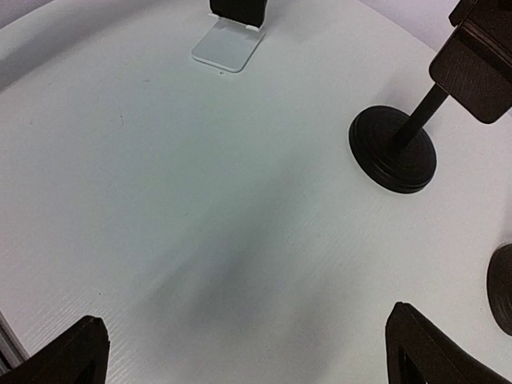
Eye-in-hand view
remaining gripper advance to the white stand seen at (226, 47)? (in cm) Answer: 35.0 cm.
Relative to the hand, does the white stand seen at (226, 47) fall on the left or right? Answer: Left.
